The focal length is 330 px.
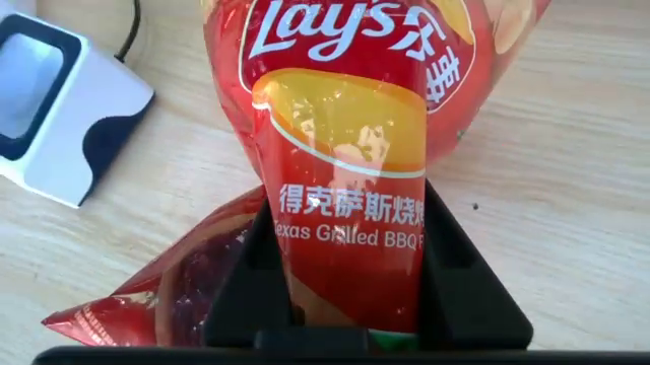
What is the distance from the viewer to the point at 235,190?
0.226 metres

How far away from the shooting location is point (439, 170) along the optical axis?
20.8cm

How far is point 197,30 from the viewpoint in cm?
27.8
